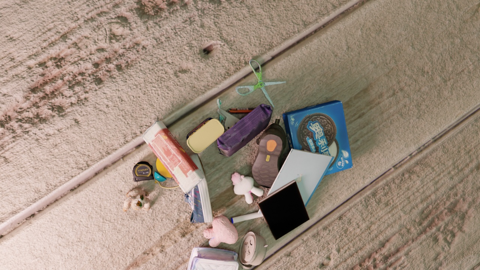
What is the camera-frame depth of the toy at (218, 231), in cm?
113.1
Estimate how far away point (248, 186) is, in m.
1.113
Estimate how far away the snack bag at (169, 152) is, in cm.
102.0
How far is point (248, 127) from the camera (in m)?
1.027
